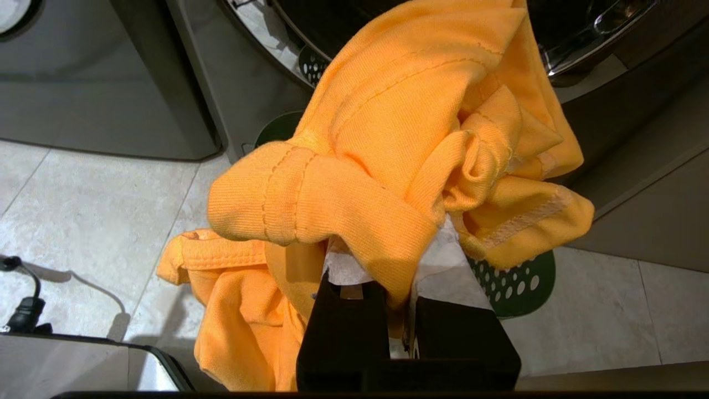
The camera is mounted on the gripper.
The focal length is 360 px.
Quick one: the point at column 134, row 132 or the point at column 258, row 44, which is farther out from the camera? the point at column 134, row 132
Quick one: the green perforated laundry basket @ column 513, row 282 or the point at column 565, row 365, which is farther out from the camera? the point at column 565, row 365
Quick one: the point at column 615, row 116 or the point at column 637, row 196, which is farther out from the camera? the point at column 637, row 196
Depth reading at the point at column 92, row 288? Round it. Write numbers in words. sixty-eight centimetres
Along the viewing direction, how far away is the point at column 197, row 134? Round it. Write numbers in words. seventy-four centimetres
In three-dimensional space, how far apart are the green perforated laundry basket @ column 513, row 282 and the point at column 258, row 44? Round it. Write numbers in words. forty-seven centimetres
